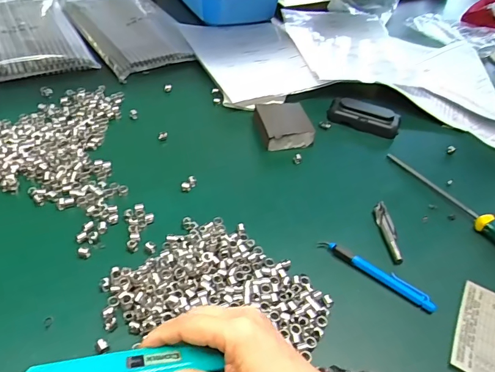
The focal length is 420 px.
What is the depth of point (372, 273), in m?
0.42
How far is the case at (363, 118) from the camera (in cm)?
61.5
